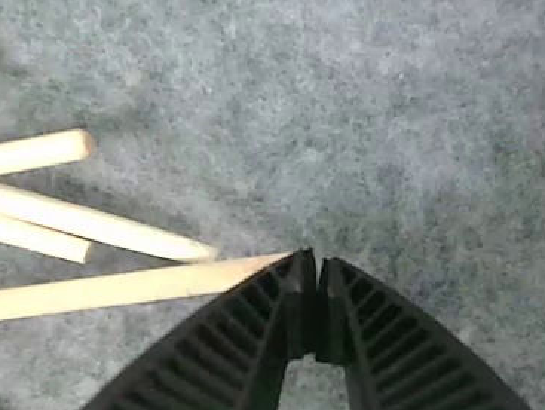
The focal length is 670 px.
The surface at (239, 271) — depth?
approximately 13.5 cm
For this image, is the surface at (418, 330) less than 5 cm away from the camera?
no
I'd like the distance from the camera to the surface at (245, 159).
approximately 13.9 cm
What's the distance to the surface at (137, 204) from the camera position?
approximately 14.3 cm
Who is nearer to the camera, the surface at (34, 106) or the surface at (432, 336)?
the surface at (432, 336)
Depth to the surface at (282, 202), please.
approximately 13.8 cm
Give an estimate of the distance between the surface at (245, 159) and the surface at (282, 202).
approximately 1.2 cm
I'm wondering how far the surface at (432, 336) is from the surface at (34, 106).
approximately 9.5 cm
